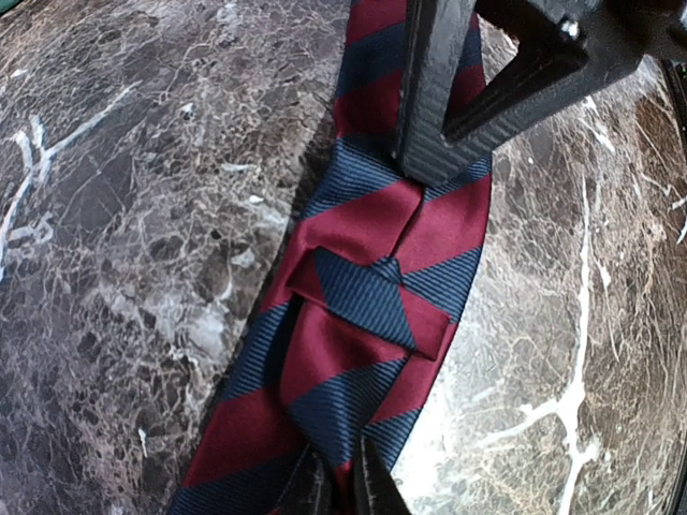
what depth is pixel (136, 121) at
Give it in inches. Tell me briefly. Relative to the camera, pixel (136, 121) sits at a depth of 4.4 inches.
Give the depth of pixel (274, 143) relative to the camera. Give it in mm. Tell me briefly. Pixel (274, 143) is at a depth of 118 millimeters.
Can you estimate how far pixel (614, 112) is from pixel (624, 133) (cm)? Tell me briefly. The 3D distance between pixel (624, 133) and pixel (614, 112) comes to 1.5 centimeters.
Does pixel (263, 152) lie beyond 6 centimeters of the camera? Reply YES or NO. YES.
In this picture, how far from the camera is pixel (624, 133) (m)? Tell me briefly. In this image, the depth of pixel (624, 133) is roughly 0.159 meters.
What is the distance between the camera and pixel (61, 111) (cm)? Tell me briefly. Pixel (61, 111) lies at roughly 10.8 centimeters from the camera.
